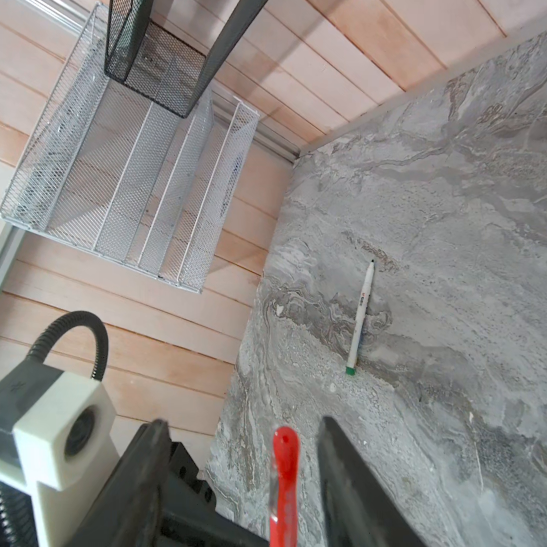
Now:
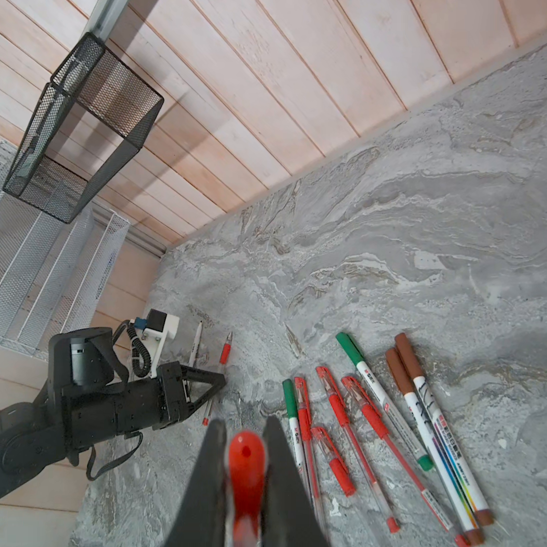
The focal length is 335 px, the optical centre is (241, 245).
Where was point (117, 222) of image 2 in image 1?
[242, 116]
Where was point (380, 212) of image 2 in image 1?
out of view
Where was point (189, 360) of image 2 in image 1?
[355, 315]
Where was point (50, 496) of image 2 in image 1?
[184, 418]
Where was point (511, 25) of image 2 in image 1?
out of view
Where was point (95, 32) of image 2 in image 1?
out of view
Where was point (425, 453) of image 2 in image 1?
out of view
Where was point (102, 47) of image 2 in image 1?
out of view
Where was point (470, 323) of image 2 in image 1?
out of view
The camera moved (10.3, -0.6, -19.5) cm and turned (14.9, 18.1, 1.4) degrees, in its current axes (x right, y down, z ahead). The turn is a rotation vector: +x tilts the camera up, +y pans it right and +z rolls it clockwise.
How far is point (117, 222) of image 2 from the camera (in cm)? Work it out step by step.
Match in image 1: (242, 116)
Lens distortion: small, but non-square pixels can throw off triangulation
Depth ≈ 80.0 cm
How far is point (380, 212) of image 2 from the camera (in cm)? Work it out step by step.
Match in image 1: out of view, so can't triangulate
Depth ≈ 42.9 cm
